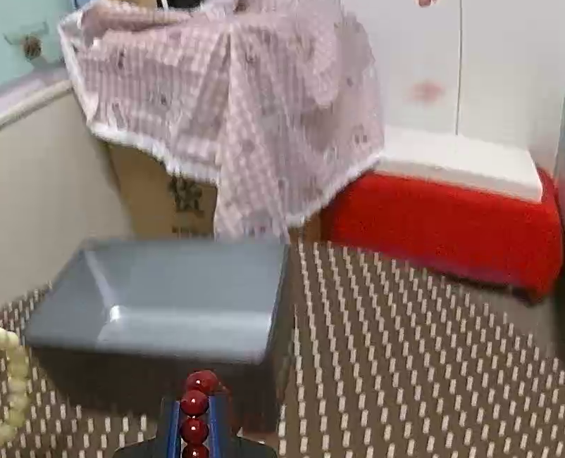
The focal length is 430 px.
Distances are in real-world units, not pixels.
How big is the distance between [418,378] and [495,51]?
1367mm

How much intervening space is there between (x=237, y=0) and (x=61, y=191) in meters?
0.86

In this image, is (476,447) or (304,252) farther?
(304,252)

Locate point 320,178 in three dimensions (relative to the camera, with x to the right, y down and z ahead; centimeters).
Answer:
(10.0, -13.3, 113.7)

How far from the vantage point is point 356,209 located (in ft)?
4.42

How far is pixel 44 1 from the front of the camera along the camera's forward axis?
0.92 metres

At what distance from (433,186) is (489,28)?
1.964 feet

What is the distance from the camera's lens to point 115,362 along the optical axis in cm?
20.6

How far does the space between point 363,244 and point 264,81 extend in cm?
70.9

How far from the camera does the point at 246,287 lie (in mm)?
291

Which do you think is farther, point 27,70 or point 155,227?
point 155,227

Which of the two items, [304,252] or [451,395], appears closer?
[451,395]

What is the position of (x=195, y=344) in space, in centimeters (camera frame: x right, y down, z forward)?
(-5.9, 7.9, 28.8)

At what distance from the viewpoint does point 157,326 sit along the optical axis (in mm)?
305

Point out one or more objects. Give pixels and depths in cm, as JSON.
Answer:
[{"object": "mat", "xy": [411, 402], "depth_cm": 24.1}, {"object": "grey box", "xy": [171, 304], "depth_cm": 30.9}]

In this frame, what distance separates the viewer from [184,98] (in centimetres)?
85.8

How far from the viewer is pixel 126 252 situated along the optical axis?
28.4 cm

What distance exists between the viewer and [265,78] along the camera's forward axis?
0.87 m
